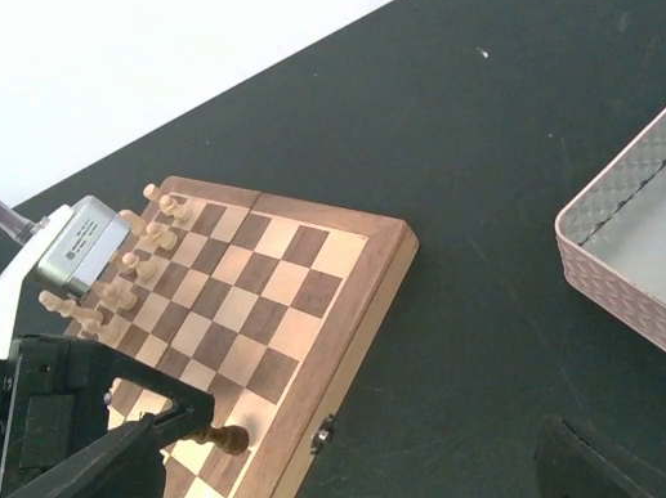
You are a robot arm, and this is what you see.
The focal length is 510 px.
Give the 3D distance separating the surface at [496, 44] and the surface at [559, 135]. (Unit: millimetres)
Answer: 121 mm
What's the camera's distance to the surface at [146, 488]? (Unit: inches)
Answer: I'd estimate 3.4 in.
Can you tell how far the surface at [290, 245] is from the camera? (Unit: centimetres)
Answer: Maybe 37.4 cm.
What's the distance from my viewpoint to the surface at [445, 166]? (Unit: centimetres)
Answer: I'd say 37.5 cm.
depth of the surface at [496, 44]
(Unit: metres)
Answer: It's roughly 0.418 m from the lens.
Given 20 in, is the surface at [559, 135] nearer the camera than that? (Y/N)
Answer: Y
